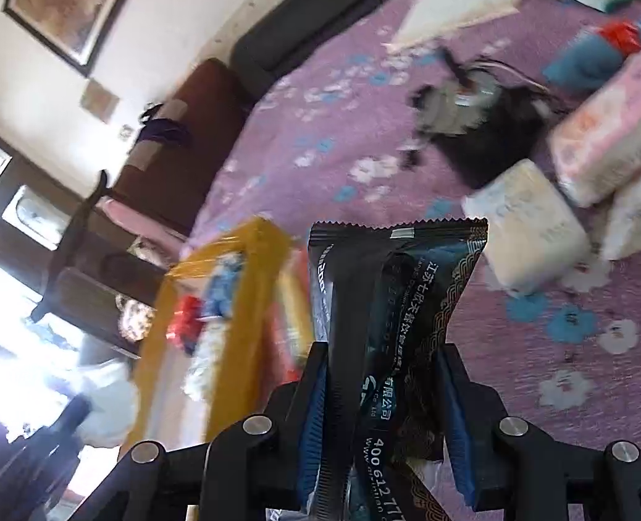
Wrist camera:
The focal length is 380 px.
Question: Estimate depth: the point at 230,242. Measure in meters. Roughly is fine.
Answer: 0.39 m

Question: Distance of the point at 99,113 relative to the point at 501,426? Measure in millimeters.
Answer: 2962 mm

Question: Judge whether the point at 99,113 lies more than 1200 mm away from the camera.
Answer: Yes

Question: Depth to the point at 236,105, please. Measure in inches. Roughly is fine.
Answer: 69 in

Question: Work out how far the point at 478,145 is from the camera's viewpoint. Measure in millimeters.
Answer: 205 mm

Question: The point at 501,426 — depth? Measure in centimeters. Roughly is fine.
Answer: 7 cm

